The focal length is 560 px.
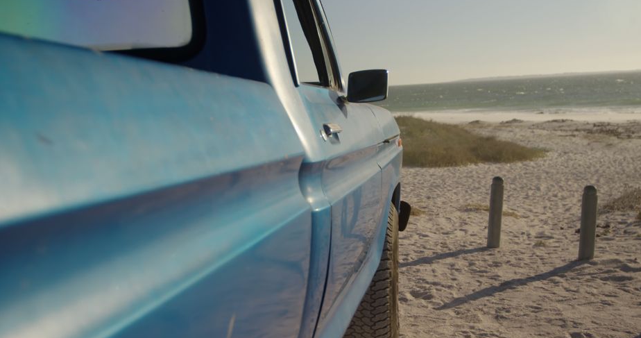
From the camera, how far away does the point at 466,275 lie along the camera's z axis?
5926 millimetres

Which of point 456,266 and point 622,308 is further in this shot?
point 456,266

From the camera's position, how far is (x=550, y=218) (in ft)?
30.6

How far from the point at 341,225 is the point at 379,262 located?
1287 millimetres

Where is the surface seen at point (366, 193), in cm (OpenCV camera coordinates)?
(19, 10, 234)

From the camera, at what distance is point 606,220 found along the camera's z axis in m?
8.77

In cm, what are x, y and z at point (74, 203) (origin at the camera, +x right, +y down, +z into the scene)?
(-27, 4, 63)

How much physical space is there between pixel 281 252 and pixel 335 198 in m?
0.52

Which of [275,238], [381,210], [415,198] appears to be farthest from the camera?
[415,198]

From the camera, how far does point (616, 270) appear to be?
5.88m

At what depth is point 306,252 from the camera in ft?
4.44

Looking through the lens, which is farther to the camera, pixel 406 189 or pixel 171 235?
pixel 406 189

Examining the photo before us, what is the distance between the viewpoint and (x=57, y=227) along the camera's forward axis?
0.61 m

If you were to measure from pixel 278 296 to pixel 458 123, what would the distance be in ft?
130

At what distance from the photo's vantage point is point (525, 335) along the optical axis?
4.17 meters

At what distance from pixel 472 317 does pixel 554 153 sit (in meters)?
17.2

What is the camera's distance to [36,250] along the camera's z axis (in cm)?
59

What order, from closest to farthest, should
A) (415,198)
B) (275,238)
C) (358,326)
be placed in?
(275,238), (358,326), (415,198)

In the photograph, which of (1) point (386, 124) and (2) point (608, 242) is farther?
(2) point (608, 242)

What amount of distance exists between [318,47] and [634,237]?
6.50m

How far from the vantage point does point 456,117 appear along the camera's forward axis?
48.3 m

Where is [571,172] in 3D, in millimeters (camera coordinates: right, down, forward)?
(6779, 92, 15080)

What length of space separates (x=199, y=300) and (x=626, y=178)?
15.0 m
